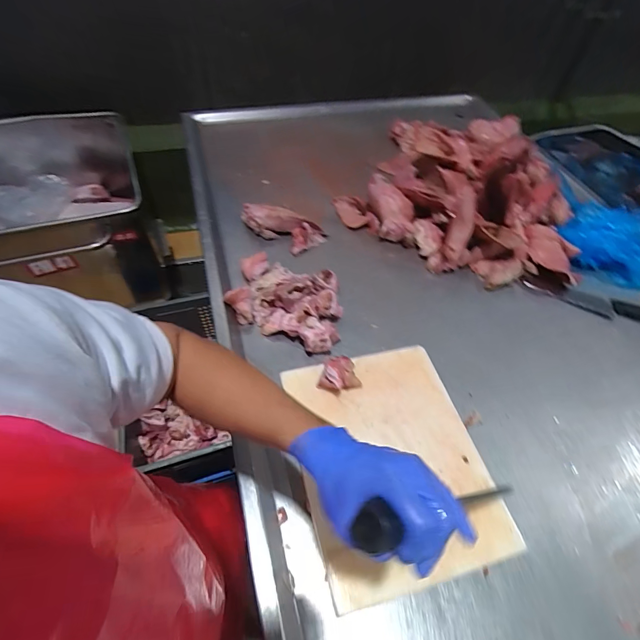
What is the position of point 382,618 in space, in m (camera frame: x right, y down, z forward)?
(0.087, 0.411, 0.514)

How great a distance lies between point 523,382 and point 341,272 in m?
0.452

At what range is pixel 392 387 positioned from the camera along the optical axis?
693mm

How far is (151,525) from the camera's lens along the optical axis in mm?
257

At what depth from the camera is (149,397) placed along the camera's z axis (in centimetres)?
34.0

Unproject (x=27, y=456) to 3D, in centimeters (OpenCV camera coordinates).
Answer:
(-14.3, 6.7, 18.2)

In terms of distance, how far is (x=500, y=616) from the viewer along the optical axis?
1.718 feet

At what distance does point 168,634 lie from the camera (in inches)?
10.52

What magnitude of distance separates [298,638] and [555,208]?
41.47 inches

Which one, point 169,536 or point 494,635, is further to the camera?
point 494,635

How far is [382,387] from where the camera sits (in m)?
0.691

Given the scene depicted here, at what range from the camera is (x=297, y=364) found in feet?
2.389

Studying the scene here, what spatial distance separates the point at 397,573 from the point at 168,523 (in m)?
0.367

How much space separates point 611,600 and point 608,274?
2.267ft

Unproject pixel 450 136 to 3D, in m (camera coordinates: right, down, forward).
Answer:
(0.369, -0.521, 1.059)

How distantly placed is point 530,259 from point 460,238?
174 mm

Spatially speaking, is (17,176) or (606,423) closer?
(606,423)

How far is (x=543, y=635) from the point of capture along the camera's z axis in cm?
51.3

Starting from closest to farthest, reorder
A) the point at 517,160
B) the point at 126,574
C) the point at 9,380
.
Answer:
the point at 9,380, the point at 126,574, the point at 517,160

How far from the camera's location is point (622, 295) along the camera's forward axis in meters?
0.876

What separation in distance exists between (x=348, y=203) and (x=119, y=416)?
852mm

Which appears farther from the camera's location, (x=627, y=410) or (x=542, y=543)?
(x=627, y=410)

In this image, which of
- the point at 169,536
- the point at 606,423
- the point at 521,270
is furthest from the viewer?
the point at 521,270
